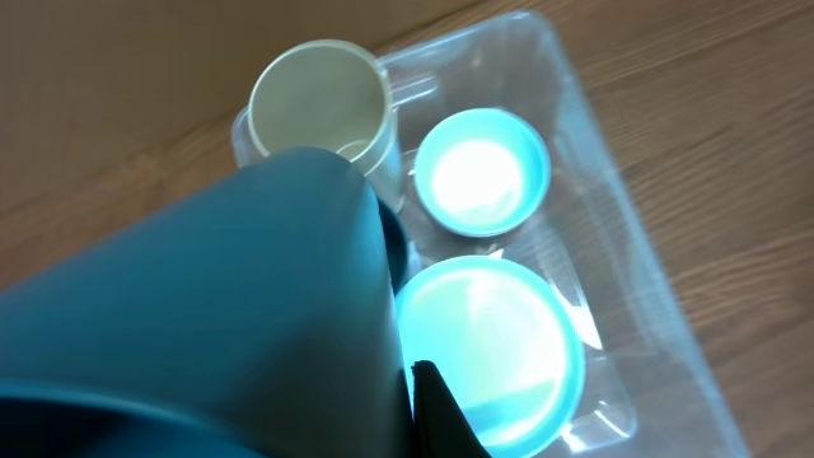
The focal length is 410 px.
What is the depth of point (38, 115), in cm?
39.8
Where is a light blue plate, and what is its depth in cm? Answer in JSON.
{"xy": [485, 323], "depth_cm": 40.2}
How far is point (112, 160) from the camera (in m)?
0.502
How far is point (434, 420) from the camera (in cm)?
6.5
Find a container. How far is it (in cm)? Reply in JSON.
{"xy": [651, 414], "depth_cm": 38.5}
